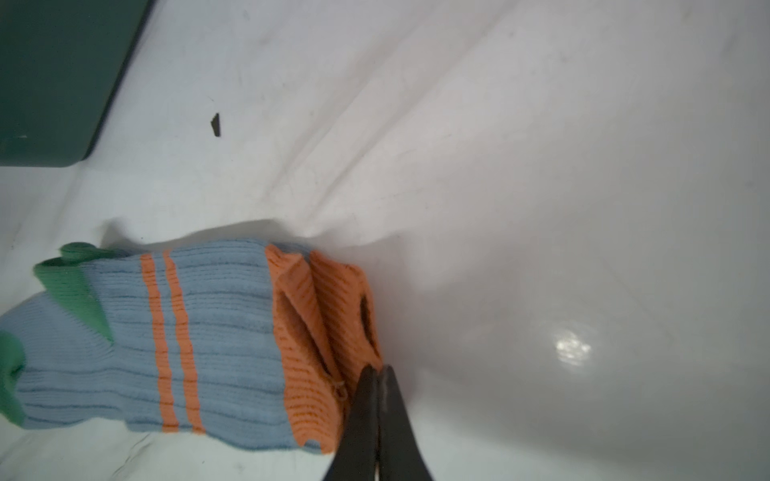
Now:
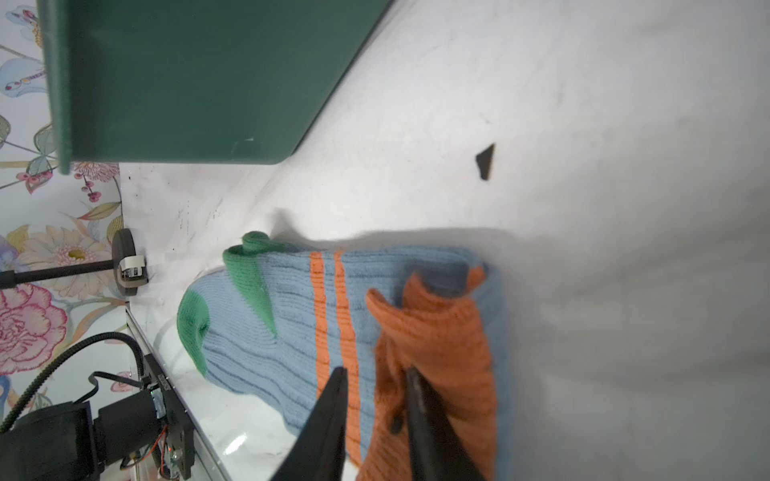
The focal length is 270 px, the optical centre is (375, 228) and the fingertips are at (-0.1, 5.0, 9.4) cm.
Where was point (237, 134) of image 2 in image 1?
[7, 131]
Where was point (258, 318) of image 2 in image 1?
[91, 331]
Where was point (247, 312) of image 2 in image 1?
[76, 330]
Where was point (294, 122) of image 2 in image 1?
[77, 122]
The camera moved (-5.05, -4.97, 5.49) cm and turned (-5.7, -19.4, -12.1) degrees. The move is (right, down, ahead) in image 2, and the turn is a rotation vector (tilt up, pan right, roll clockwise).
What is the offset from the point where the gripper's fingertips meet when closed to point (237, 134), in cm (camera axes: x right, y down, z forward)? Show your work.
Same point in image 1: (7, 131)
Lens distortion: small
With the camera's turn undone = (7, 131) rotated by (5.7, 19.4, 12.1) degrees = (202, 83)
Parallax in y = 83 - 134 = -51 px
Pixels from centre = 83 - 228 = -145 px
Depth = (focal length * move down - pixels from centre * move ahead) / parallax = (270 * (-4.97) - (-145) * 5.49) / (-51) = (-1341.9 - (-796.05)) / (-51) = -545.85 / (-51) = 10.7 cm
Right of the camera ~ -5.5 cm
Down from the camera ~ -3.5 cm
From the fingertips = (right, down, depth) - fingertips = (-5.5, -3.5, 10.7) - (-0.1, 5.0, 9.4) = (-5.4, -8.5, 1.3) cm
Would the fingertips close on that exact spot? no
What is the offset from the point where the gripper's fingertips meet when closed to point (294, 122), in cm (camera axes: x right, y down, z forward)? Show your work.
Same point in image 1: (77, 122)
Lens distortion: small
With the camera's turn undone = (77, 122) rotated by (5.7, 19.4, 12.1) degrees = (243, 78)
Parallax in x = 243 - 294 = -51 px
Pixels from centre = 243 - 375 = -132 px
Depth = (focal length * move right - pixels from centre * move ahead) / parallax = (270 * (-5.05) - (-132) * 5.49) / (-51) = (-1363.5 - (-724.68)) / (-51) = -638.82 / (-51) = 12.5 cm
Right of the camera ~ -3.7 cm
Down from the camera ~ -4.6 cm
From the fingertips = (right, down, depth) - fingertips = (-3.7, -4.6, 12.5) - (-0.1, 5.0, 9.4) = (-3.6, -9.6, 3.1) cm
Would the fingertips close on that exact spot? no
